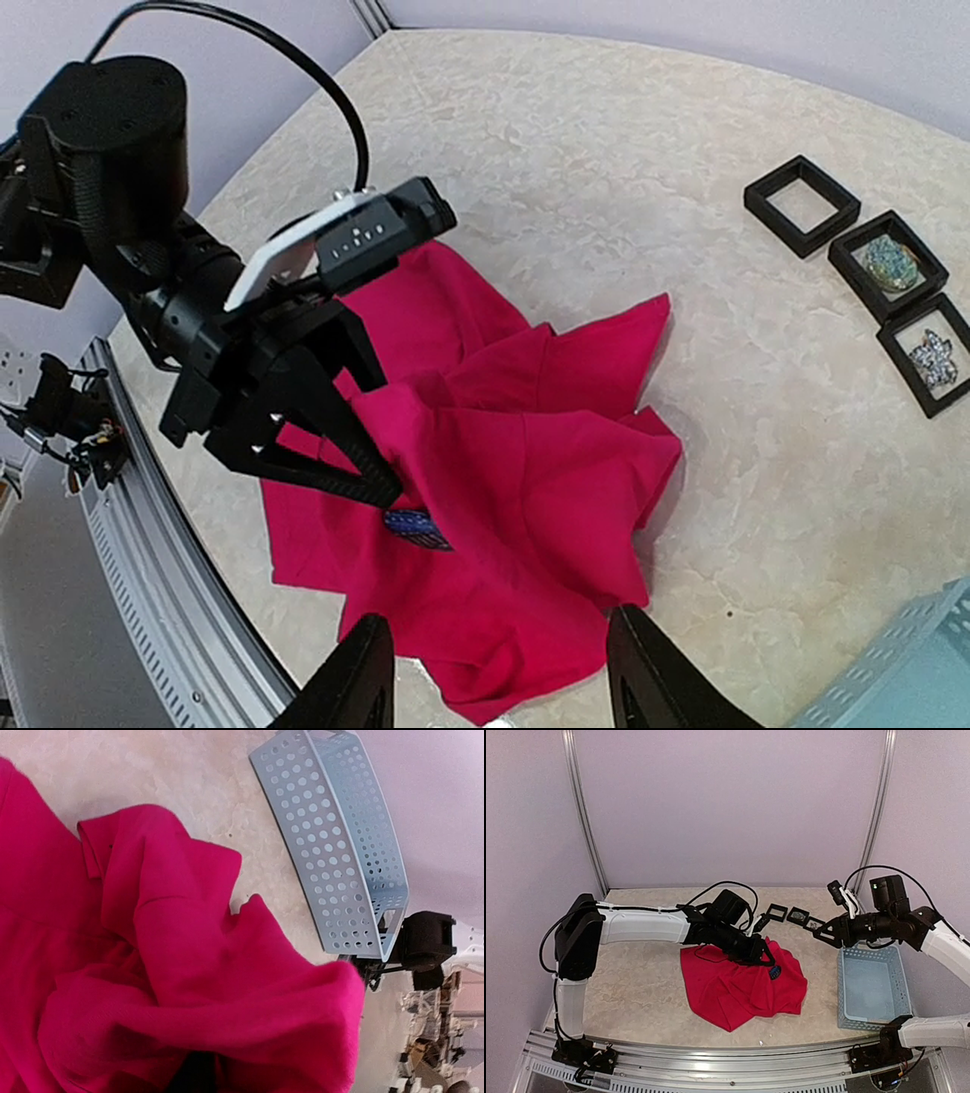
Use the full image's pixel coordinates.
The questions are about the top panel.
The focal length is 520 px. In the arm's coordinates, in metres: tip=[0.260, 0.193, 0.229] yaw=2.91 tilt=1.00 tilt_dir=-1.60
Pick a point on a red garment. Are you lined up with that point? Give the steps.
Red garment: pixel (530, 455)
Where the gripper would land if lowered straight down: (598, 633)
Gap right in the picture: about -0.019 m
Gap up in the picture: about 0.086 m
Picture right, in the arm's axes = (cos(yaw), sin(yaw)) = (cos(2.91), sin(2.91)) = (-0.973, 0.230)
Picture up, in the arm's axes = (-sin(yaw), cos(yaw)) = (-0.230, -0.973)
Move = gap right * picture right + gap up * picture up = -0.019 * (-0.973, 0.230) + 0.086 * (-0.230, -0.973) = (-0.001, -0.088) m
Target = tip + move = (0.260, 0.193) + (-0.001, -0.088) = (0.259, 0.105) m
Distance to move = sqrt((-0.001)^2 + (-0.088)^2) = 0.088 m
Lined up (within 0.02 m)? 0.088 >= 0.02, so no
